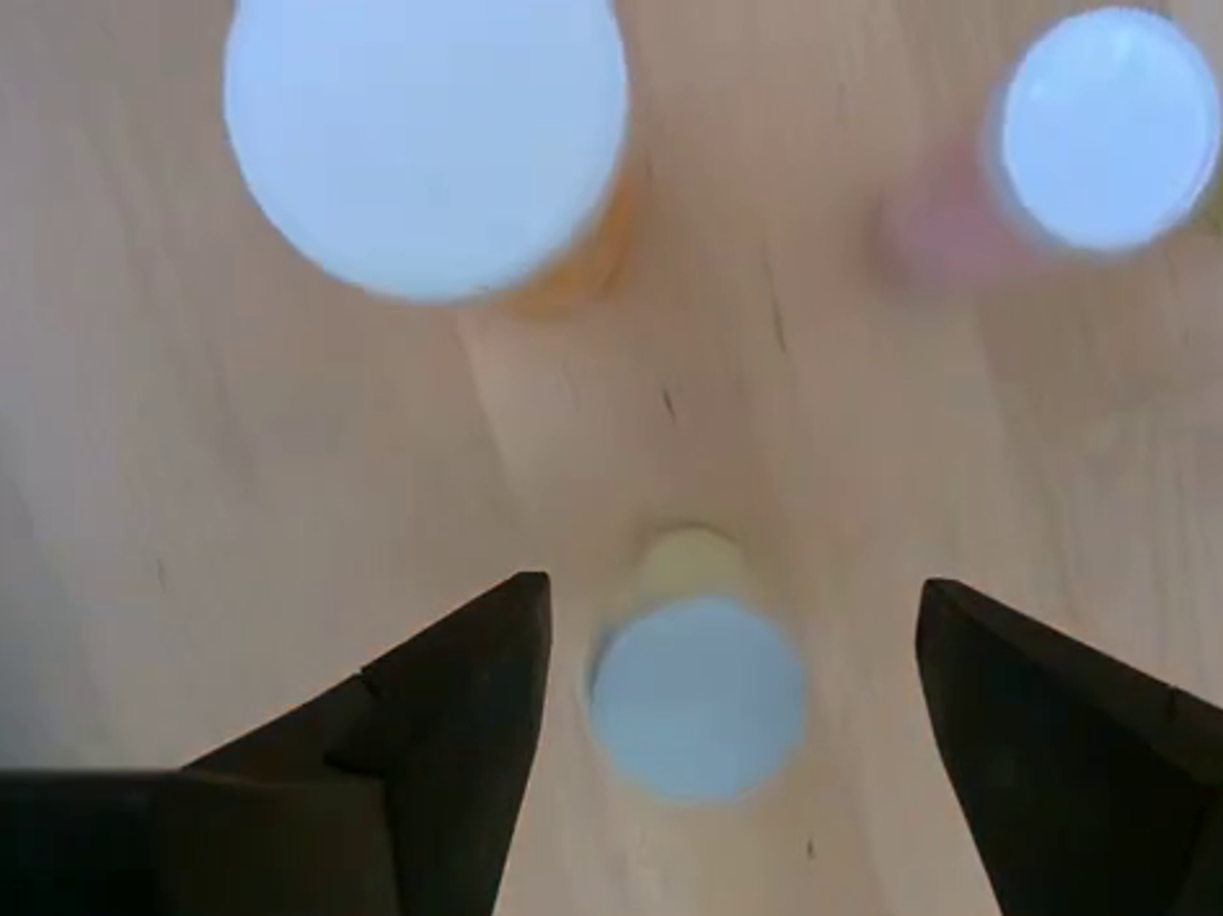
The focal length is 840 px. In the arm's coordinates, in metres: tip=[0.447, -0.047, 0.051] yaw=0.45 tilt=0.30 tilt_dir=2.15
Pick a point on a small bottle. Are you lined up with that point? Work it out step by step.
Small bottle: at (696, 697)
Going straight down, the gripper lands at: (738, 620)
Gap right in the picture ≈ -0.005 m
Gap up in the picture ≈ -0.006 m
Picture right, in the arm's axes = (cos(yaw), sin(yaw)) = (cos(0.45), sin(0.45)) = (0.900, 0.435)
Picture up, in the arm's axes = (-sin(yaw), cos(yaw)) = (-0.435, 0.900)
Move = gap right × picture right + gap up × picture up = -0.005 × (0.900, 0.435) + (-0.006) × (-0.435, 0.900) = (-0.002, -0.008) m
New position = tip + move = (0.447, -0.047) + (-0.002, -0.008) = (0.445, -0.055) m
Distance to move = √((-0.002)² + (-0.008)²) = 0.008 m
Lined up (within 0.02 m)? 0.008 < 0.02, so yes
